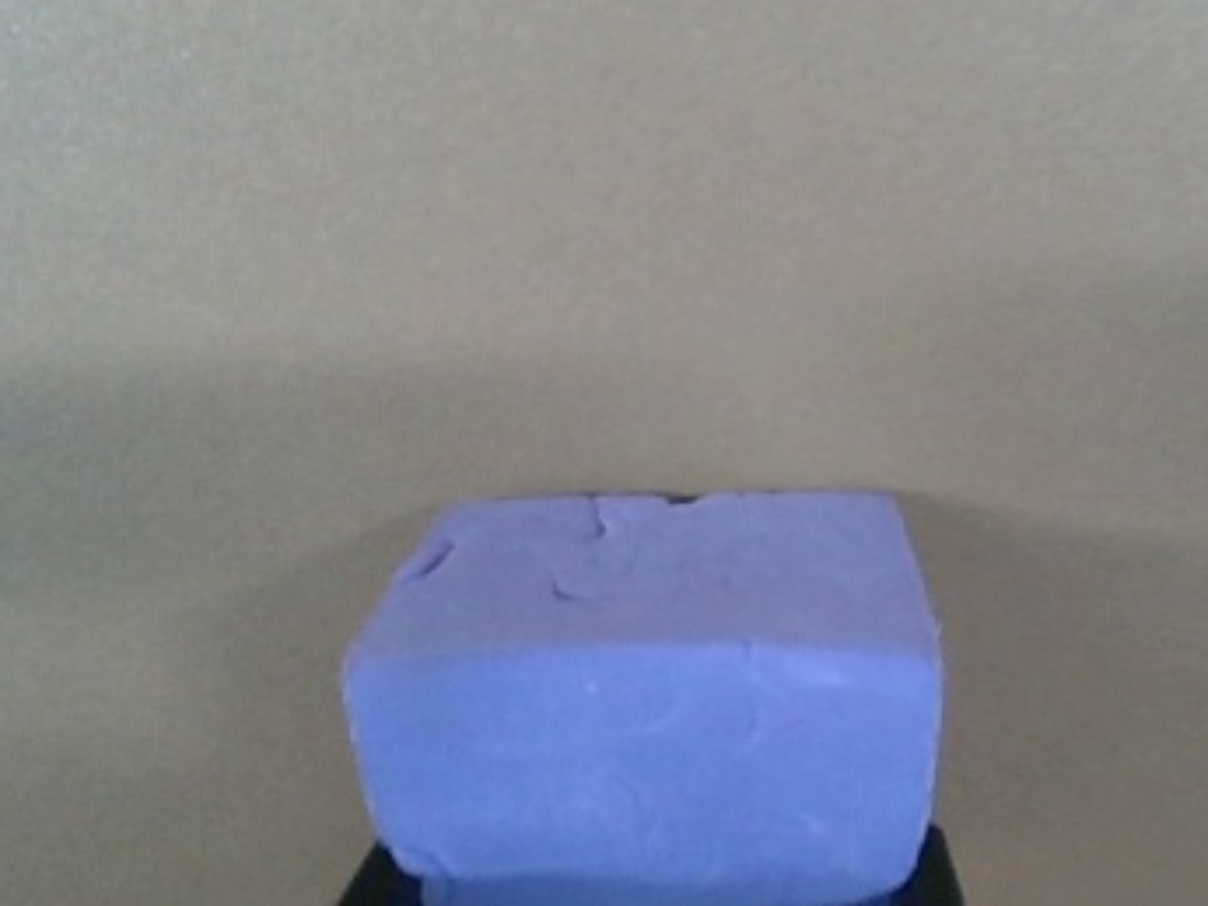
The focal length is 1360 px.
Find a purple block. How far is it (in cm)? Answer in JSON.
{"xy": [663, 704], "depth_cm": 13.1}
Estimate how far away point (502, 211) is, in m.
0.182
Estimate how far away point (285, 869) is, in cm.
20.3
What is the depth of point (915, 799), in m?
0.135
